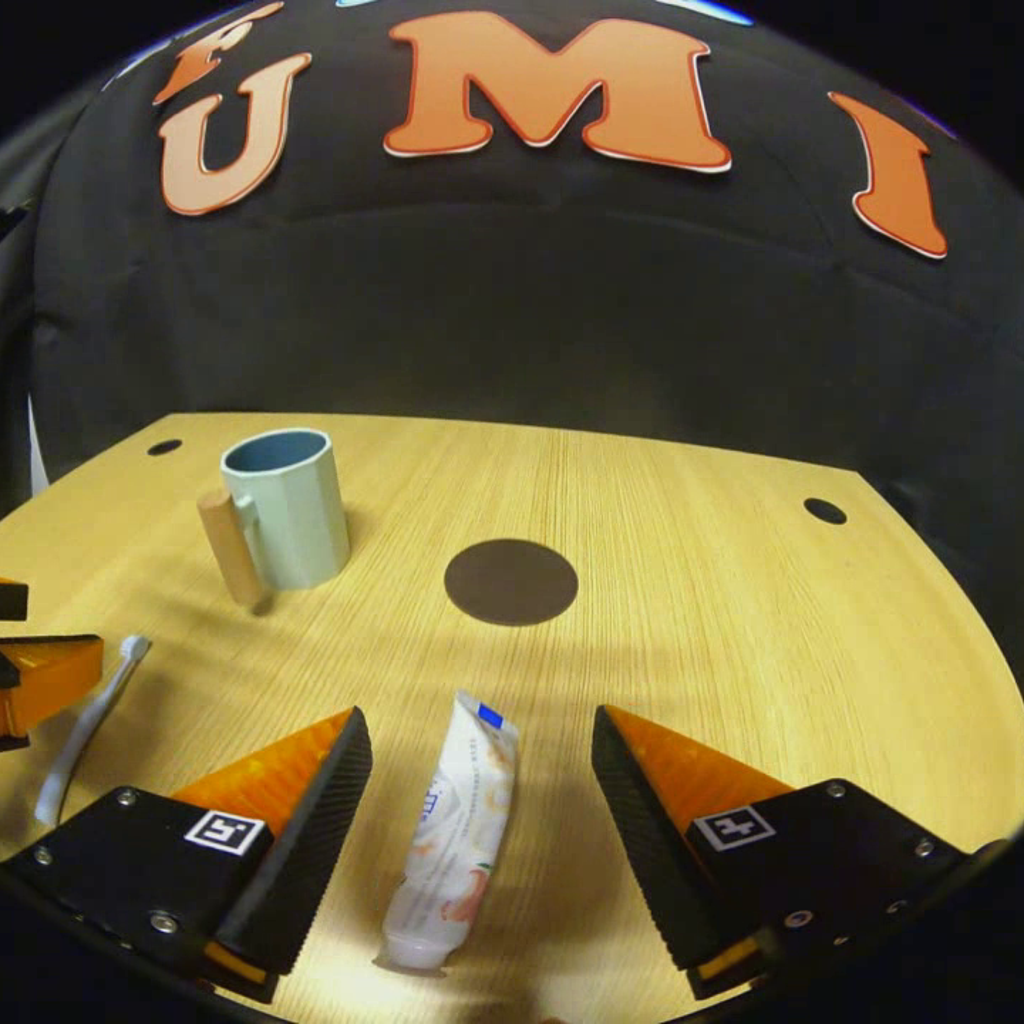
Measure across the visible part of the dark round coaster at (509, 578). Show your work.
Real size ≈ 8.9 cm
Edge pixels: (444, 582), (578, 582)
Size in pixels = 578 - 444 = 134 px
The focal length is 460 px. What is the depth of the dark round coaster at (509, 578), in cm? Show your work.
Depth = focal length · real size / size in pixels = 460 · 8.9 / 134 = 30.6 cm
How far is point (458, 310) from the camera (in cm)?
45.6
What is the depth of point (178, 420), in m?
0.62
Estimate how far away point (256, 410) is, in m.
0.62
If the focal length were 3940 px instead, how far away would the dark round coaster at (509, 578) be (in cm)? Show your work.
Depth = focal length · real size / size in pixels = 3940 · 8.9 / 134 = 261.7 cm
